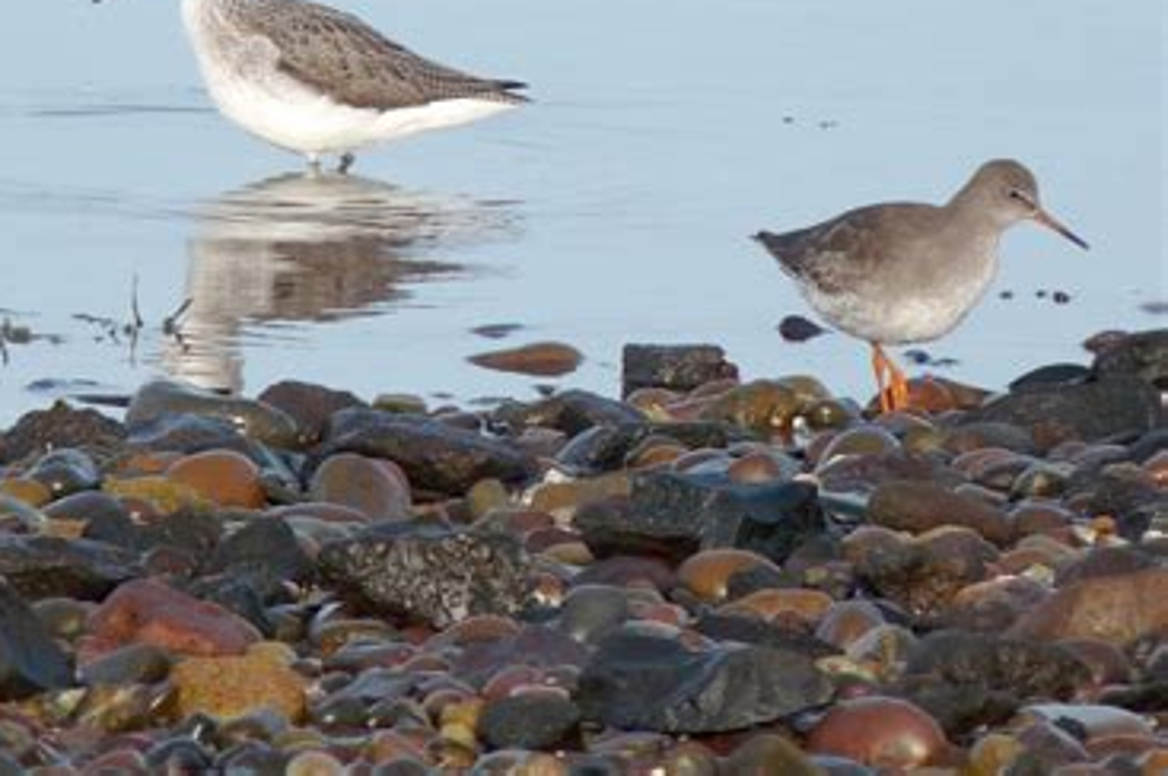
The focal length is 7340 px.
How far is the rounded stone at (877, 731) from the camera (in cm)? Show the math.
Edge pixels: (816, 722), (946, 748)
Real span ≈ 25.6 cm
Span in the image = √((946 - 816)² + (748 - 722)²) = 133 px
Depth = focal length × real span / span in the image = 7340 × 25.6 / 133 = 1412.8 cm
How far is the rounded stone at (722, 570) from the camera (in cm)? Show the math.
Edge pixels: (676, 577), (776, 567)
Real span ≈ 22.3 cm
Span in the image = √((776 - 676)² + (577 - 567)²) = 100 px
Depth = focal length × real span / span in the image = 7340 × 22.3 / 100 = 1636.8 cm
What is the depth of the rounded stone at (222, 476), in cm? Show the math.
Edge pixels: (166, 474), (263, 482)
Real span ≈ 23.8 cm
Span in the image = √((263 - 166)² + (482 - 474)²) = 97 px
Depth = focal length × real span / span in the image = 7340 × 23.8 / 97 = 1800.9 cm
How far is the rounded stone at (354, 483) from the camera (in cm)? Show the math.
Edge pixels: (309, 481), (413, 500)
Real span ≈ 25.8 cm
Span in the image = √((413 - 309)² + (500 - 481)²) = 106 px
Depth = focal length × real span / span in the image = 7340 × 25.8 / 106 = 1786.5 cm
